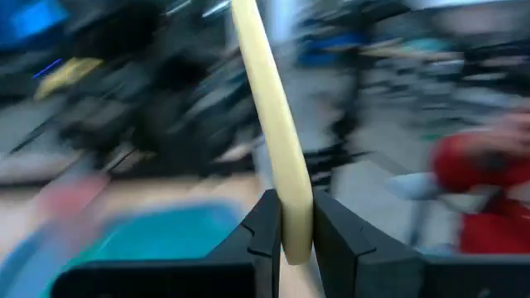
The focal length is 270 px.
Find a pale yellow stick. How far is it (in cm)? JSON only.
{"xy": [290, 169], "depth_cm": 9.1}
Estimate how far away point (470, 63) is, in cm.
321.5
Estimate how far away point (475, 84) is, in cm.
327.1
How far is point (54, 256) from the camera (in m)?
0.401
